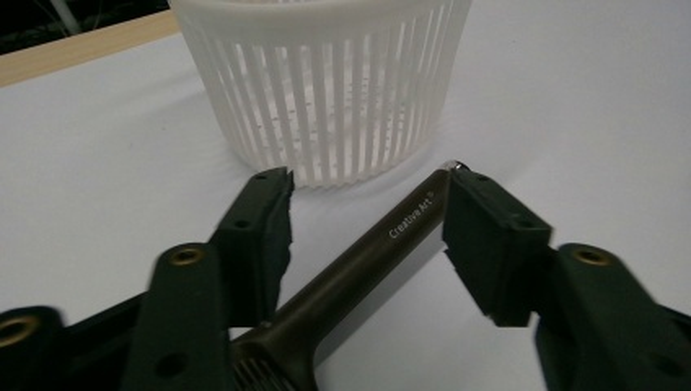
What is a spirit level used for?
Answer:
A spirit level is used to check whether a surface is perfectly horizontal or vertical.
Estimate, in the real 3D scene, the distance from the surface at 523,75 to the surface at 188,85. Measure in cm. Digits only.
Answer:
23.4
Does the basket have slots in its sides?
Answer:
Yes, the basket has slots in its sides.
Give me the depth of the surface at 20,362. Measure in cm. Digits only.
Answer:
5.2
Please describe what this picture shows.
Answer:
A dark-handled utensil marked "Creative Art" lies on a white surface between two black gripper fingers, with a white slotted plastic basket behind it.
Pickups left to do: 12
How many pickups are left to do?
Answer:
There are 12 pickups left to do.
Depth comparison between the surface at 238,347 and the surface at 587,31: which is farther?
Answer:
surface at 587,31
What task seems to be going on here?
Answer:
Picking up a dark-handled utensil
